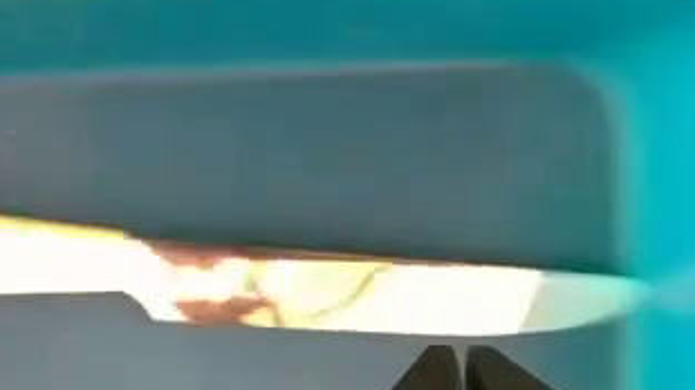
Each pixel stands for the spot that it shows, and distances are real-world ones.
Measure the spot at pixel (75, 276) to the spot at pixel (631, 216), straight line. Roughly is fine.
122 millimeters
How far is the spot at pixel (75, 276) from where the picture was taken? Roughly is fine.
144 millimeters
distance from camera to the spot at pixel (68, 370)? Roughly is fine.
146 millimeters
